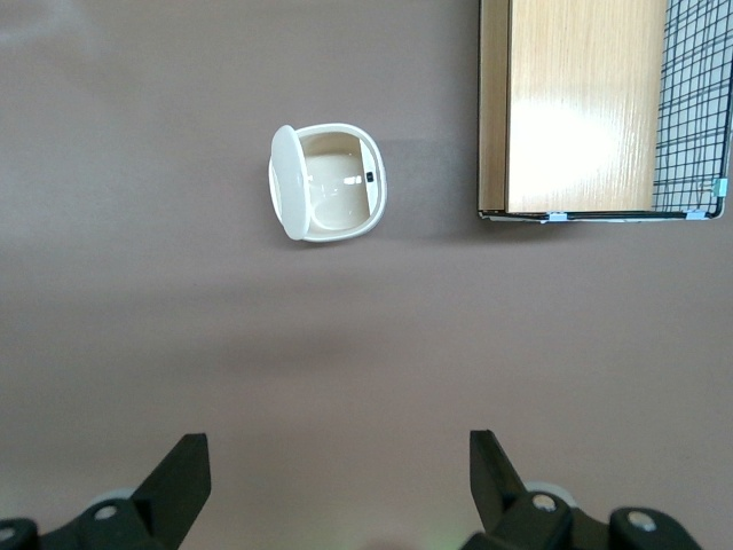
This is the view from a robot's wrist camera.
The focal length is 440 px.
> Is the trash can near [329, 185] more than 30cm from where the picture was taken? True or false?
True.
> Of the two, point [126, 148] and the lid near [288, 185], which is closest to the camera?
The lid near [288, 185].
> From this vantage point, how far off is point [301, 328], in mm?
About 667mm.
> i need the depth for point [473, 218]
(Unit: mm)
About 636mm.
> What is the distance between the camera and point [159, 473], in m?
About 0.112m.
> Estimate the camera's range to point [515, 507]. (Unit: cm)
About 9.5cm.
